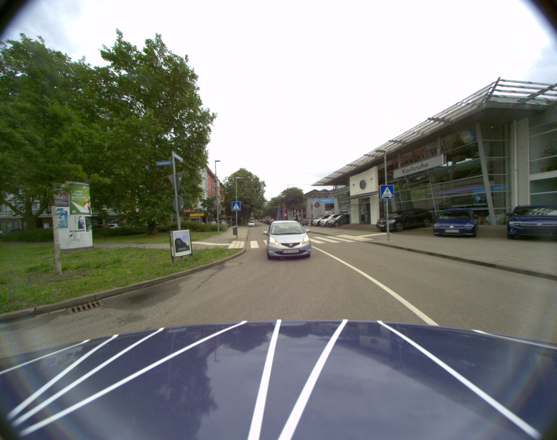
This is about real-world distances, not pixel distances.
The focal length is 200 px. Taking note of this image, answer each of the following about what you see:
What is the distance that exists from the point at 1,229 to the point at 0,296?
4876 cm

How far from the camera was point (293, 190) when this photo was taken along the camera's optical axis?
56.8m

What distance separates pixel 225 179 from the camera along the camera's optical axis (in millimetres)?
59293

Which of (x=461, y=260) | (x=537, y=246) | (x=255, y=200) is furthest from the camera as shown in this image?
(x=255, y=200)

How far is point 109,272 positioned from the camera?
6259mm

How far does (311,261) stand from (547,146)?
16.7 metres

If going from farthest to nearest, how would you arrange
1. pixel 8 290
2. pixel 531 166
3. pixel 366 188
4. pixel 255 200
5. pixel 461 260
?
pixel 255 200 > pixel 366 188 > pixel 531 166 > pixel 461 260 > pixel 8 290

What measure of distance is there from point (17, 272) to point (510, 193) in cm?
2550

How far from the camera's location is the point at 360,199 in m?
23.8

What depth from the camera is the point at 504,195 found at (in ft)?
42.7

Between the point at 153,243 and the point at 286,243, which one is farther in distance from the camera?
the point at 153,243

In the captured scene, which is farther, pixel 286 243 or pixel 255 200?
pixel 255 200

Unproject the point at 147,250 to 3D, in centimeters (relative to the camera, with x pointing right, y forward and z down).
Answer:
(-756, 1121, 161)

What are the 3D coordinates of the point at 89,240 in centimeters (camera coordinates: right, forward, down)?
(-1072, 1105, 106)

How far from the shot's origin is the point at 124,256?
9595 mm

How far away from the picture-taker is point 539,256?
6.50m

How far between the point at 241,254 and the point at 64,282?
562 centimetres

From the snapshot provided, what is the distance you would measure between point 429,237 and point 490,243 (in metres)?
2.74

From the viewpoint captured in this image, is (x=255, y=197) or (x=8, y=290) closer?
(x=8, y=290)

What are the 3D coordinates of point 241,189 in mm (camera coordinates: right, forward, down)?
(-10523, 53572, -8868)

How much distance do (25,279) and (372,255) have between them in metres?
11.9

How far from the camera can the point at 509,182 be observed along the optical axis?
12.7 metres

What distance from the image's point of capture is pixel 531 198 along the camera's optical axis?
472 inches
